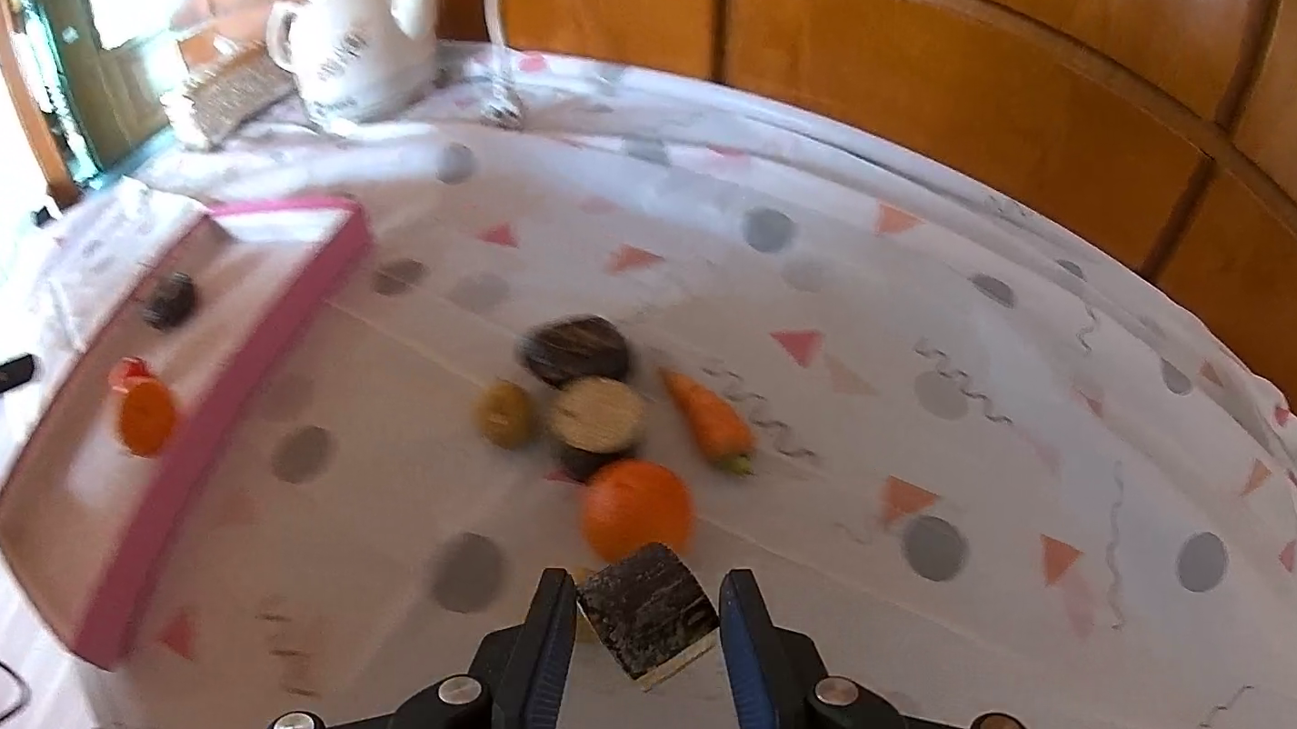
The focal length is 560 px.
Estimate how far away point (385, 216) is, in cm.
32.0
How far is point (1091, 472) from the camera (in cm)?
21.0
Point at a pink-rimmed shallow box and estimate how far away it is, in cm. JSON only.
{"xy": [272, 254], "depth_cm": 30.3}
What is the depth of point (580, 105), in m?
0.412
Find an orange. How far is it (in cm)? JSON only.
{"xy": [635, 504], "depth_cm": 18.0}
